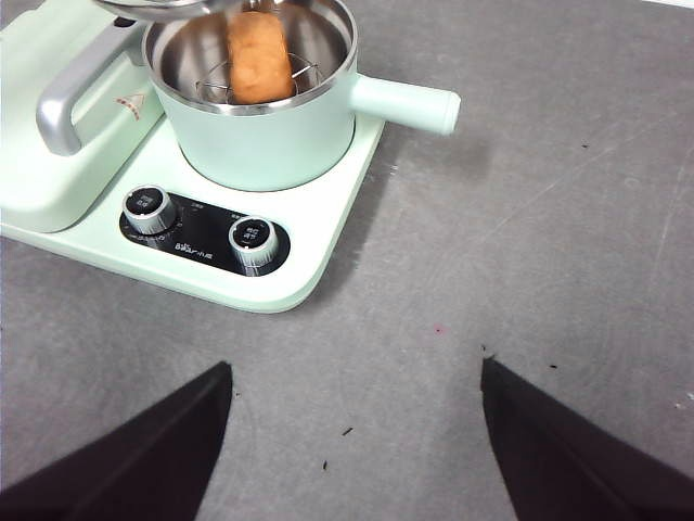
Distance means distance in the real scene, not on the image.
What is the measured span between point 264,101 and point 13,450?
30.5 centimetres

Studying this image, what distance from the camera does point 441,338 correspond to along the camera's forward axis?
0.39 metres

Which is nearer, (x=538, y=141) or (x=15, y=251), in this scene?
(x=15, y=251)

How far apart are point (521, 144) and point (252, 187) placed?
0.28 metres

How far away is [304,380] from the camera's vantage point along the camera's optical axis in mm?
370

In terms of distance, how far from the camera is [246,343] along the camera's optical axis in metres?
0.39

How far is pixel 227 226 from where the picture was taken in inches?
14.68

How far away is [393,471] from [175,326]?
0.659 ft

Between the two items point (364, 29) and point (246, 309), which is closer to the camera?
point (246, 309)

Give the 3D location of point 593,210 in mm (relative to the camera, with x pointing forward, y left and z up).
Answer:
(459, -222, 46)

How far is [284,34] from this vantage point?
391 millimetres

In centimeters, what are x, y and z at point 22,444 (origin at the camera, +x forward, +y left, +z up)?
(34.3, 23.4, -13.0)

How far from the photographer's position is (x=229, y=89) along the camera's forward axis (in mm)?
403

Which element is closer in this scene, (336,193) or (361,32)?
(336,193)

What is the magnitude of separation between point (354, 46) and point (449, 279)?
20.0 cm

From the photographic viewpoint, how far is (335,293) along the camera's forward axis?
0.41m

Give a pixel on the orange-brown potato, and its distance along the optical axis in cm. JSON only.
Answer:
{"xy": [261, 56], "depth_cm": 35.4}

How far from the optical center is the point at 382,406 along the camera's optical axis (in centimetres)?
36.1
